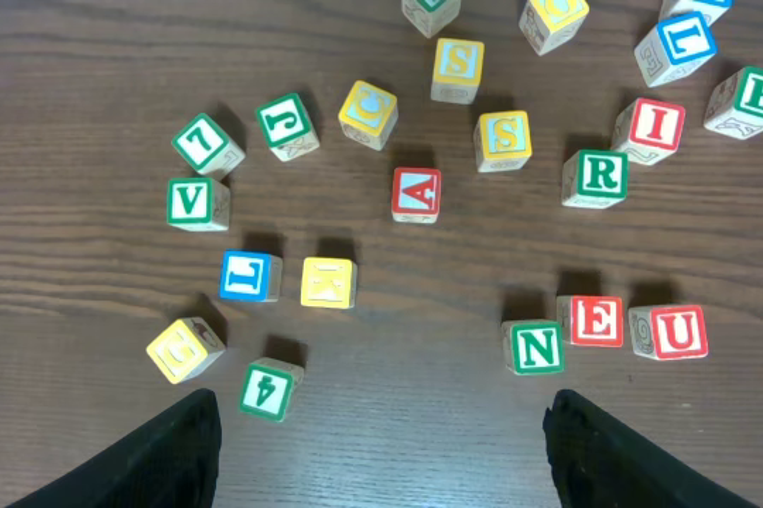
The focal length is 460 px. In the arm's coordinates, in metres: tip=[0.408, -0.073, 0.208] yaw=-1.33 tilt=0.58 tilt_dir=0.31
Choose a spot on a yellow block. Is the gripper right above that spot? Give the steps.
Yellow block: at (329, 274)
Going straight down, the gripper lands at: (392, 345)
Gap right in the image ≈ -0.039 m
Gap up in the image ≈ 0.044 m
Image right, in the arm's axes = (cos(yaw), sin(yaw)) = (cos(-1.33), sin(-1.33)) = (0.238, -0.971)
Image up, in the arm's axes = (-sin(yaw), cos(yaw)) = (0.971, 0.238)
Move = gap right × image right + gap up × image up = -0.039 × (0.238, -0.971) + 0.044 × (0.971, 0.238) = (0.033, 0.048) m
Target = tip + move = (0.408, -0.073) + (0.033, 0.048) = (0.441, -0.025) m
Distance to move = √(0.033² + 0.048²) = 0.058 m
Lined up (within 0.02 m)? 0.058 ≥ 0.02, so no
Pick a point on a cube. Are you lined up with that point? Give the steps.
Cube: at (748, 107)
Going straight down, the gripper lands at: (392, 345)
Gap right in the image ≈ 0.218 m
Gap up in the image ≈ 0.147 m
Image right, in the arm's axes = (cos(yaw), sin(yaw)) = (cos(-1.33), sin(-1.33)) = (0.238, -0.971)
Image up, in the arm's axes = (-sin(yaw), cos(yaw)) = (0.971, 0.238)
Move = gap right × image right + gap up × image up = 0.218 × (0.238, -0.971) + 0.147 × (0.971, 0.238) = (0.195, -0.177) m
Target = tip + move = (0.408, -0.073) + (0.195, -0.177) = (0.603, -0.250) m
Distance to move = √(0.195² + (-0.177)²) = 0.263 m
Lined up (within 0.02 m)? 0.263 ≥ 0.02, so no
